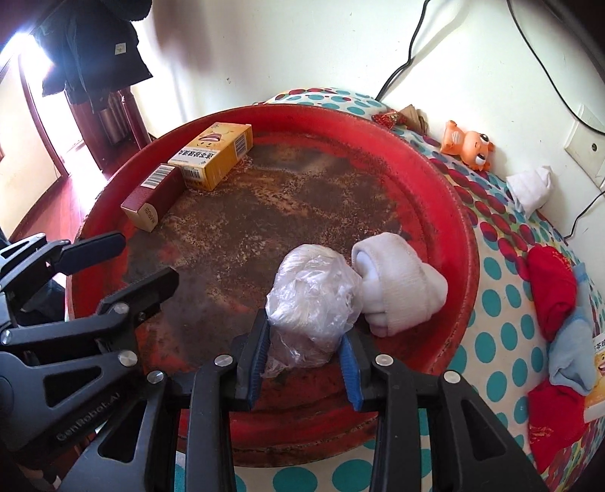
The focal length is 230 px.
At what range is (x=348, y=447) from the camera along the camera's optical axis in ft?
0.233

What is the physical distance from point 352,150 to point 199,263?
0.203 m

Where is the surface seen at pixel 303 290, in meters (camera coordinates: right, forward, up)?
(0.001, 0.105, -0.015)

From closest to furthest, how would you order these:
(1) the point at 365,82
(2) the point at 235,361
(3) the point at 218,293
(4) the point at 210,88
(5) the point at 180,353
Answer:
1. (2) the point at 235,361
2. (5) the point at 180,353
3. (3) the point at 218,293
4. (1) the point at 365,82
5. (4) the point at 210,88

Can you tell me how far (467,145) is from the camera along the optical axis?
0.735ft

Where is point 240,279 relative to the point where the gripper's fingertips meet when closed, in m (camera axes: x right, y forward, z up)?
(-0.043, 0.026, 0.021)

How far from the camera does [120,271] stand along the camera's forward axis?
15.4 cm

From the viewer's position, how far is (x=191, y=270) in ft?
0.519

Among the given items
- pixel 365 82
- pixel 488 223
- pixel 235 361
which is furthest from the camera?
pixel 365 82

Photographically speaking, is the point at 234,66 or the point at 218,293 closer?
the point at 218,293

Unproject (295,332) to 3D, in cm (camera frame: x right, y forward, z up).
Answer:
(-0.3, 9.9, -3.3)

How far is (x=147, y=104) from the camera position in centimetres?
103.0

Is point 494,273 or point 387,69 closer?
point 494,273

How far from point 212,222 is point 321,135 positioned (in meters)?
0.170

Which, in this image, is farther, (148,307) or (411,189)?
(411,189)

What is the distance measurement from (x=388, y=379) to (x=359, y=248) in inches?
3.16

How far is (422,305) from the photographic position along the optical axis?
0.102 metres

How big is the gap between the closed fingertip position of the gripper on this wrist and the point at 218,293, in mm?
62

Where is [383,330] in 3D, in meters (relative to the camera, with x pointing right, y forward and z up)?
(0.044, 0.116, -0.039)

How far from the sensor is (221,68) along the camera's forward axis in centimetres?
46.6

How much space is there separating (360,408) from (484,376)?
128 millimetres

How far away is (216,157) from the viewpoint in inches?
7.47

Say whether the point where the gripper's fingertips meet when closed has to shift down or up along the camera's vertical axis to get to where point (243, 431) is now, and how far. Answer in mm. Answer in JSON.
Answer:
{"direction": "down", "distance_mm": 55}

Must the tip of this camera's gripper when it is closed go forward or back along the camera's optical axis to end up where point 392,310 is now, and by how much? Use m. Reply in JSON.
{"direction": "back", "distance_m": 0.023}

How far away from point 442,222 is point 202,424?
0.200 metres

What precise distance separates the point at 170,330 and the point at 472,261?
0.664ft

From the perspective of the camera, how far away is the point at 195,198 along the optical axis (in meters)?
0.199
